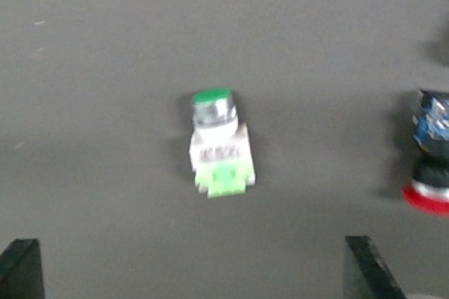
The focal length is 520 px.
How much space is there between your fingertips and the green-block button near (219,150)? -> about 159 mm
